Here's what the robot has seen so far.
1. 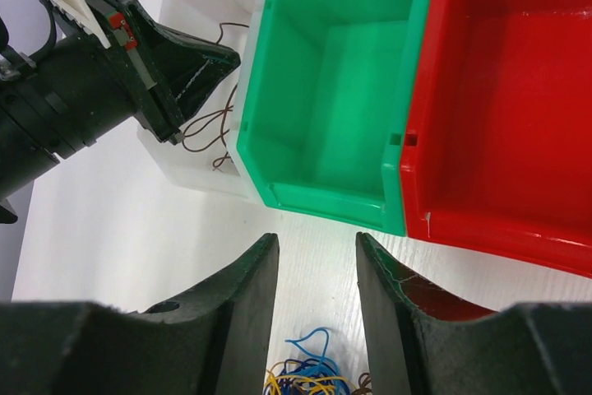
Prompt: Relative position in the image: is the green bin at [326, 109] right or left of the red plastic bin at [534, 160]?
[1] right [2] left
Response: [2] left

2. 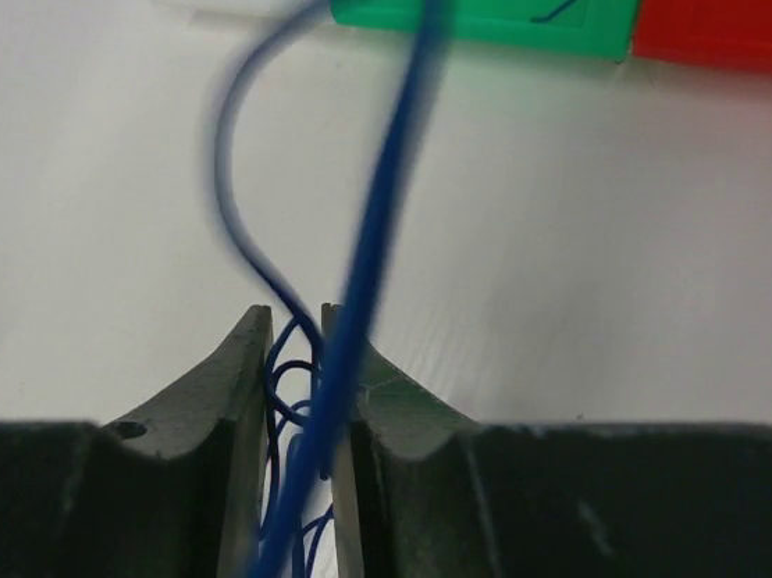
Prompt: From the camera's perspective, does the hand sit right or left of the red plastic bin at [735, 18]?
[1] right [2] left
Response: [2] left

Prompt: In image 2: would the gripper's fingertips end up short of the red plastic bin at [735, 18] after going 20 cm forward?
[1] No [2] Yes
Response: [1] No

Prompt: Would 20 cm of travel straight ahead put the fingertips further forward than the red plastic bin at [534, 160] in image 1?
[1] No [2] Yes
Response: [2] Yes

